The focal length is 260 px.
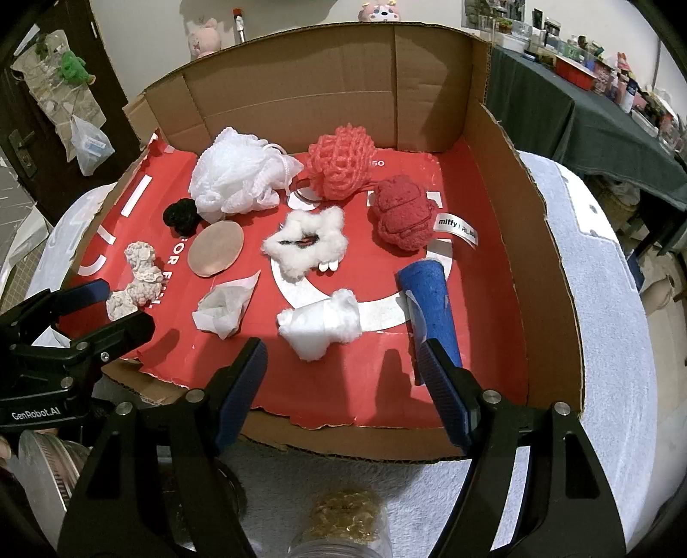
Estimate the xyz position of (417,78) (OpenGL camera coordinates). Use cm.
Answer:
(6.8, 17.3, -18.1)

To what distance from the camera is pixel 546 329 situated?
0.313 feet

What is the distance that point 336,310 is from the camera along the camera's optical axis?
0.144m

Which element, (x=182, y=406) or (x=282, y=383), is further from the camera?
(x=282, y=383)

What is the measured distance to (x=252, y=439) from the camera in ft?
0.317

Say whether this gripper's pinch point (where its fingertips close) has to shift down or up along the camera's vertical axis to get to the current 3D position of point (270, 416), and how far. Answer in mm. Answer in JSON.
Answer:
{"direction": "down", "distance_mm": 41}

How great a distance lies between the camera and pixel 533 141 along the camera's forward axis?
540 millimetres

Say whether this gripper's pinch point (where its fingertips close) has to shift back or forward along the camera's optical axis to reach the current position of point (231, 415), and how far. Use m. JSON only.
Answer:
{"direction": "back", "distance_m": 0.059}

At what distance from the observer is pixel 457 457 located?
0.275 ft

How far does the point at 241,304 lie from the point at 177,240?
0.422 feet

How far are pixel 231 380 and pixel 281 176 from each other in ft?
0.543

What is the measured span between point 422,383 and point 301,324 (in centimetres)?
7.7

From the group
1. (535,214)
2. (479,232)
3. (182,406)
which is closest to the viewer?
(182,406)

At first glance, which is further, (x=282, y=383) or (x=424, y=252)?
(x=424, y=252)

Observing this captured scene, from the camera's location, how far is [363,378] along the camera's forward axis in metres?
0.145

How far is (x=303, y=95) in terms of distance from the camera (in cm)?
21.2

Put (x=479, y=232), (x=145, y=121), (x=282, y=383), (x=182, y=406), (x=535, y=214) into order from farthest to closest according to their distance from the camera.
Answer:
(x=145, y=121)
(x=479, y=232)
(x=282, y=383)
(x=535, y=214)
(x=182, y=406)

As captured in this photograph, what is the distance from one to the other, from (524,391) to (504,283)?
0.222ft

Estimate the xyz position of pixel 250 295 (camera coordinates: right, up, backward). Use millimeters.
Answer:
(-63, -15, -176)

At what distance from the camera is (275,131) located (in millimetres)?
251

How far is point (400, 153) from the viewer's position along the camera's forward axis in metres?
0.250

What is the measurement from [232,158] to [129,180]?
0.508ft

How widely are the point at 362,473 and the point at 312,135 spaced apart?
0.293 metres

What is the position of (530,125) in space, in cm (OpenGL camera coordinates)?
(55.5, 43.4, -53.7)

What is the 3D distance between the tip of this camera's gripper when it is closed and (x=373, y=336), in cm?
3.4

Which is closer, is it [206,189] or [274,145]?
[206,189]

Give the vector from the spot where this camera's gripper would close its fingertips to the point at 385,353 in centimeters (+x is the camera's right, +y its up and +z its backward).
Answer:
(2.5, -1.0, -2.3)
